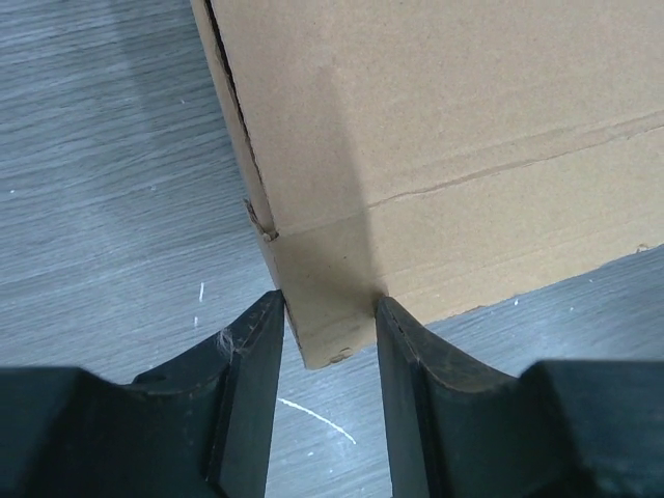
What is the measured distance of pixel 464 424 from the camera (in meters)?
0.052

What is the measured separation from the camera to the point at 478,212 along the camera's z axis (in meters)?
0.140

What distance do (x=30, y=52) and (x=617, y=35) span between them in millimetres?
219

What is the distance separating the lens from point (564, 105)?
0.133 m

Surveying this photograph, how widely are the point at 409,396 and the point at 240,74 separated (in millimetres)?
91

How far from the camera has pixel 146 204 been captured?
19.4 centimetres

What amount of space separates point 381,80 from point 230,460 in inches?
4.03

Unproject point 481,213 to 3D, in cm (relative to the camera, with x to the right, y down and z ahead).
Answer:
(5.2, -1.3, 14.1)

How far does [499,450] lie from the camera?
47 mm

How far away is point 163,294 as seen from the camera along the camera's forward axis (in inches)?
8.22

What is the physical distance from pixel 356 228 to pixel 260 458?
0.071 meters

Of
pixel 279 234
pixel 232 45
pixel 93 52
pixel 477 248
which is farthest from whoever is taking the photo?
pixel 93 52

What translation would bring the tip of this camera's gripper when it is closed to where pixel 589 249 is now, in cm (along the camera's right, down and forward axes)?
(10.5, -1.7, 1.2)

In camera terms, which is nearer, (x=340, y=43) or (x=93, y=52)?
(x=340, y=43)

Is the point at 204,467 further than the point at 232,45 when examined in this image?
No

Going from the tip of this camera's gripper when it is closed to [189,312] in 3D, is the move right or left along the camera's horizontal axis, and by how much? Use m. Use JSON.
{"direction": "left", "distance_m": 0.074}

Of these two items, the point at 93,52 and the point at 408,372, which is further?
the point at 93,52

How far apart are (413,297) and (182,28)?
0.151 m

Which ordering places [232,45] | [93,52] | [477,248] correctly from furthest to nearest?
1. [93,52]
2. [477,248]
3. [232,45]

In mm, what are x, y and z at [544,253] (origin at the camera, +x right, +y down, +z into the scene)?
(82, 1, 157)

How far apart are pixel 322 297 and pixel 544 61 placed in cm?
10.4

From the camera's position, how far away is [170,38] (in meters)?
0.175

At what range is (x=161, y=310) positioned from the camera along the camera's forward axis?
0.211 metres

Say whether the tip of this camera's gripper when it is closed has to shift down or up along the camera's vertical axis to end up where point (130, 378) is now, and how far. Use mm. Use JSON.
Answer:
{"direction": "down", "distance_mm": 52}

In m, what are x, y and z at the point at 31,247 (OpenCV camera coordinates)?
(-0.140, -0.002, 0.186)

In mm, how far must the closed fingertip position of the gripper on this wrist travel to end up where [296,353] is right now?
103

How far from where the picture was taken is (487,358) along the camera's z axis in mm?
280
